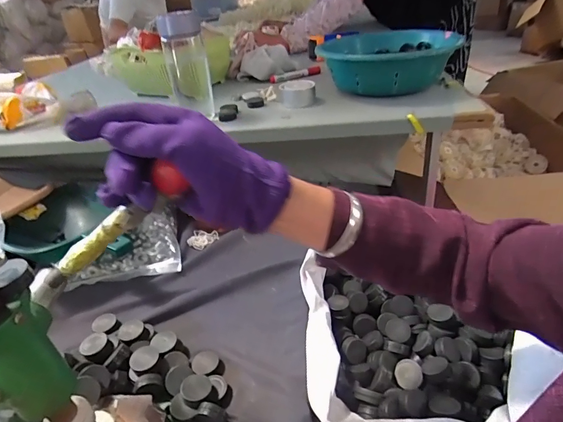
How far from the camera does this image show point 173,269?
0.60m

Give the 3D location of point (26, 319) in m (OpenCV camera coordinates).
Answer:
(-0.184, 0.078, 0.267)

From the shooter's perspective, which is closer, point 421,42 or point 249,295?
point 249,295

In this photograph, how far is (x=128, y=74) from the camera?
2.797 feet

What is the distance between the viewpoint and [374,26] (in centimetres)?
143.6

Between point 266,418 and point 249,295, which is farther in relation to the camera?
point 249,295

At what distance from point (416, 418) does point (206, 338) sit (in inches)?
10.53

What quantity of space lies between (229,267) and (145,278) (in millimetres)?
134

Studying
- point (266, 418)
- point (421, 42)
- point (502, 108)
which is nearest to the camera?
point (266, 418)

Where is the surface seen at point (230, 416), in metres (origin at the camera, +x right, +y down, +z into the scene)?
(-0.055, 0.222, 0.401)

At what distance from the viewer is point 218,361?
0.46 meters

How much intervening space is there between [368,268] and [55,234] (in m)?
0.58

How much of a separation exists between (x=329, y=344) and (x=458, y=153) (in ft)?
3.78

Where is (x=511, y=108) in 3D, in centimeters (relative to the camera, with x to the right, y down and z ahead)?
(88.4, -39.5, 143.1)

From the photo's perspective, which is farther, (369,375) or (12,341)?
(369,375)

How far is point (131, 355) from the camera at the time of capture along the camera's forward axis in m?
0.45

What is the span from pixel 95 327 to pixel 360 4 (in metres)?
1.29

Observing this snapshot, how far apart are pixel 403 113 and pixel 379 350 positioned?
14.25 inches

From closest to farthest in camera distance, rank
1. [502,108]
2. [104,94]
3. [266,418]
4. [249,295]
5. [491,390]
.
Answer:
[266,418], [491,390], [249,295], [104,94], [502,108]

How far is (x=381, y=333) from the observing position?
0.53 metres

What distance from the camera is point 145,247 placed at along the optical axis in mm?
632

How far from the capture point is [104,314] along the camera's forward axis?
0.54 metres

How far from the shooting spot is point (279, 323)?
1.669 ft
